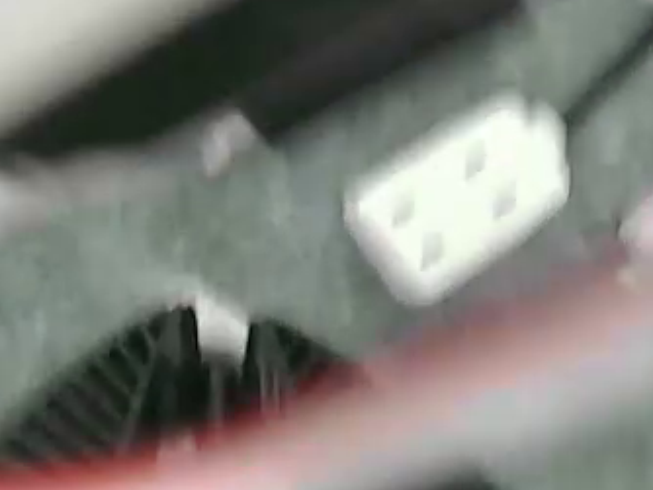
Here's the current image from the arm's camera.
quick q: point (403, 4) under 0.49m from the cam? Yep.
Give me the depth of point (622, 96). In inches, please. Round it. 9in.
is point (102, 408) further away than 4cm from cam Yep.
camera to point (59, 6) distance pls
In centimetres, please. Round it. 21cm.
